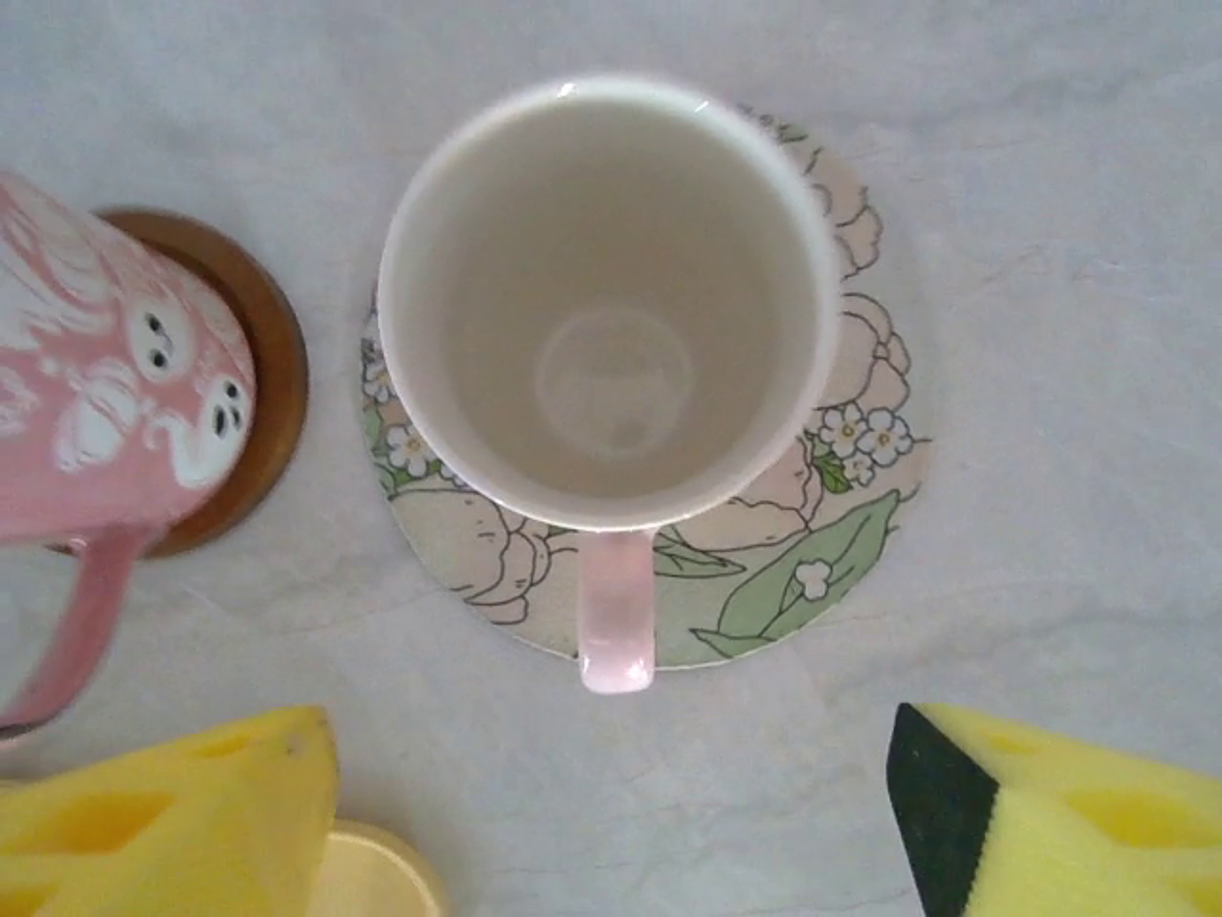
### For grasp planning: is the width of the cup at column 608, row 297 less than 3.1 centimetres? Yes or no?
no

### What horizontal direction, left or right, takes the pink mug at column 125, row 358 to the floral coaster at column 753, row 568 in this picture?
right

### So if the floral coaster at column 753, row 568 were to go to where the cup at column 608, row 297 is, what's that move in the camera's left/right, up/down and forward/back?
4.4 centimetres to the left, 8.1 centimetres up, 0.8 centimetres back

